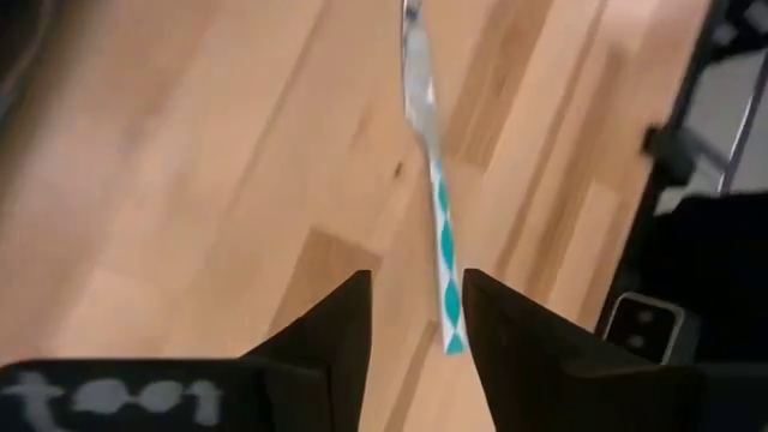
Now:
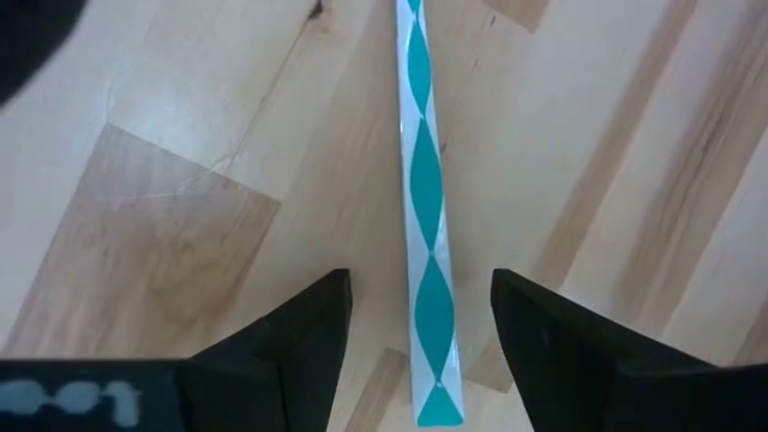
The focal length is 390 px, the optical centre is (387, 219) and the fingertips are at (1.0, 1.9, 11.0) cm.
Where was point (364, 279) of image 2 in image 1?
[418, 288]
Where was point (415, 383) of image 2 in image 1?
[442, 334]
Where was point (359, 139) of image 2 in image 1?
[414, 227]
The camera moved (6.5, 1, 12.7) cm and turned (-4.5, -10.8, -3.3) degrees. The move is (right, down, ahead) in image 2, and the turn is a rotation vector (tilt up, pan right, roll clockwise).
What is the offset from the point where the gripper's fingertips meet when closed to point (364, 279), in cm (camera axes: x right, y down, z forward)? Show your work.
In image 1: (418, 288)
Lens distortion: small
Corrected for the turn = (418, 288) rotated by (4.5, 10.8, 3.3) degrees = (490, 262)
Parallax in x = 490 - 364 = 126 px
Pixels from centre = 490 - 387 = 103 px
Depth = (focal length × move right - pixels from centre × move ahead) / parallax = (390 × 6.5 - 103 × 12.7) / 126 = (2535 - 1308.1) / 126 = 1226.9 / 126 = 9.7 cm
Right of the camera = (x - centre x) × depth / focal length = (364 - 387) × 9.7 / 390 = -0.6 cm
Down from the camera = (y - centre y) × depth / focal length = (279 - 219) × 9.7 / 390 = 1.5 cm
From the fingertips = (right, down, depth) - fingertips = (-0.6, 1.5, 9.7) - (1.0, 1.9, 11.0) = (-1.6, -0.4, -1.3) cm
Would closing now pinch that exact spot? yes
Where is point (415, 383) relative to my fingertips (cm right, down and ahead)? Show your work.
In image 1: (442, 334)
Lens distortion: small
Corrected for the turn = (442, 334) rotated by (4.5, 10.8, 3.3) degrees = (512, 311)
Parallax in x = 512 - 415 = 97 px
Pixels from centre = 512 - 387 = 125 px
Depth = (focal length × move right - pixels from centre × move ahead) / parallax = (390 × 6.5 - 125 × 12.7) / 97 = (2535 - 1587.5) / 97 = 947.5 / 97 = 9.8 cm
Right of the camera = (x - centre x) × depth / focal length = (415 - 387) × 9.8 / 390 = 0.7 cm
Down from the camera = (y - centre y) × depth / focal length = (383 - 219) × 9.8 / 390 = 4.1 cm
From the fingertips = (right, down, depth) - fingertips = (0.7, 4.1, 9.8) - (1.0, 1.9, 11.0) = (-0.3, 2.2, -1.2) cm
Would closing now pinch that exact spot? maybe
